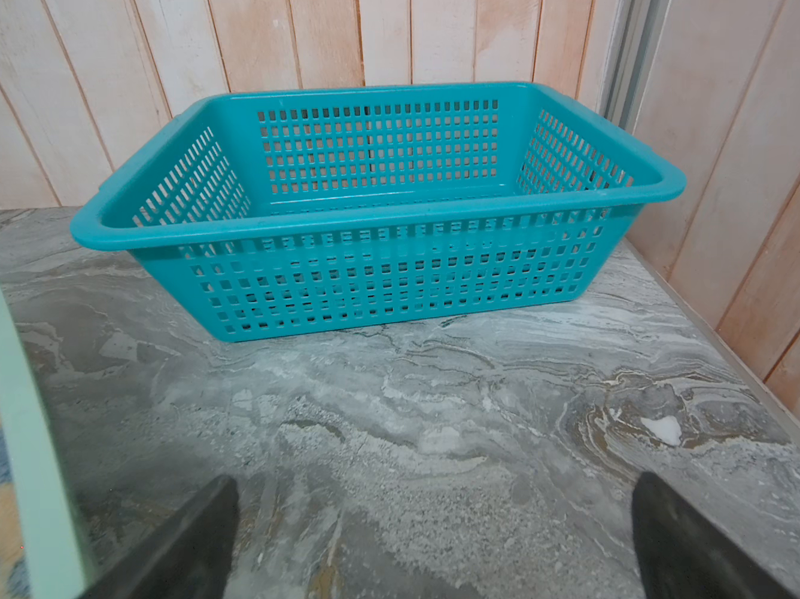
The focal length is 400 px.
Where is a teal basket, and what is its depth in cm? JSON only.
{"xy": [327, 193], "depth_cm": 44.1}
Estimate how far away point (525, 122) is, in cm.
43.2
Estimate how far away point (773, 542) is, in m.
0.188
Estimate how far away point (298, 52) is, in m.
0.409
